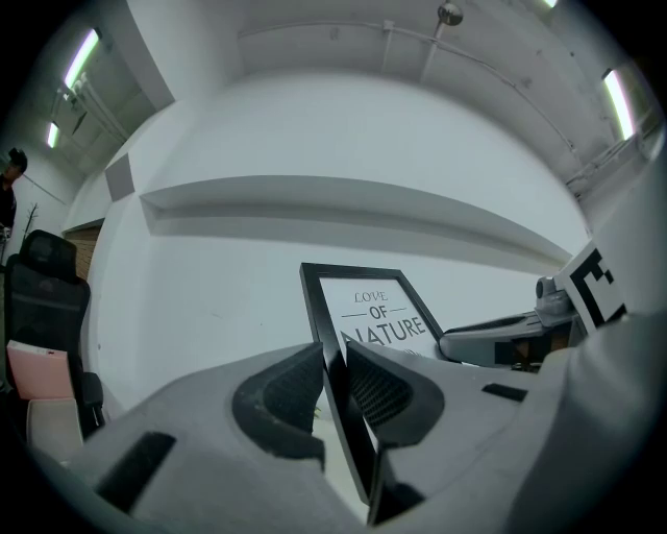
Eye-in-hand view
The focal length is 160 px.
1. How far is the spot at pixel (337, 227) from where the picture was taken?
22 in.
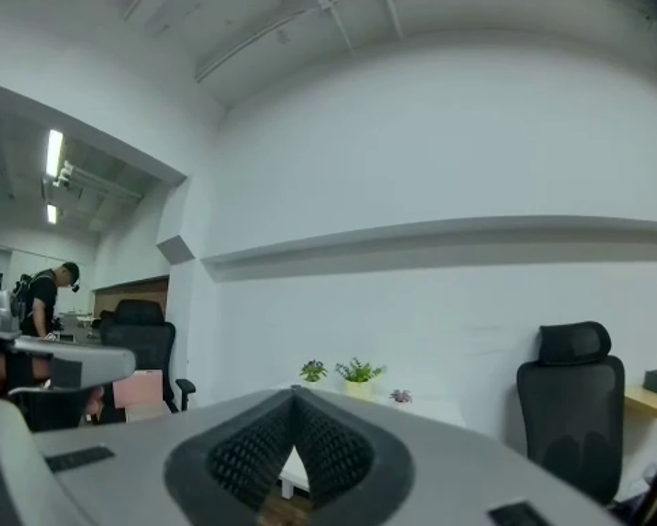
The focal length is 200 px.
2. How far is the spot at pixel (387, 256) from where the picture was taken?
40 in.
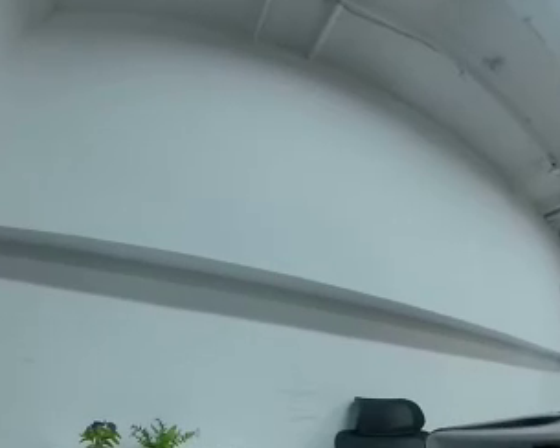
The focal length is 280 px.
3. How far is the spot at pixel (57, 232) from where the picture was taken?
30 in.
